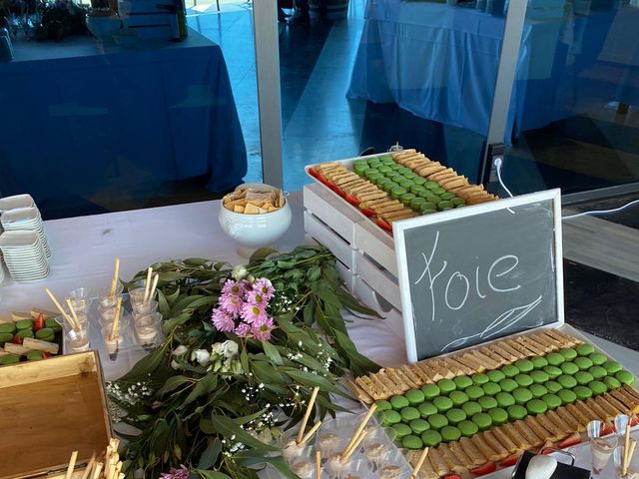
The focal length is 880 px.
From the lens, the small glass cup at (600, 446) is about 1.22 m away.
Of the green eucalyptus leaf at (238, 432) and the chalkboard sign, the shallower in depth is the green eucalyptus leaf.
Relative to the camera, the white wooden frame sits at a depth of 1.42 m.
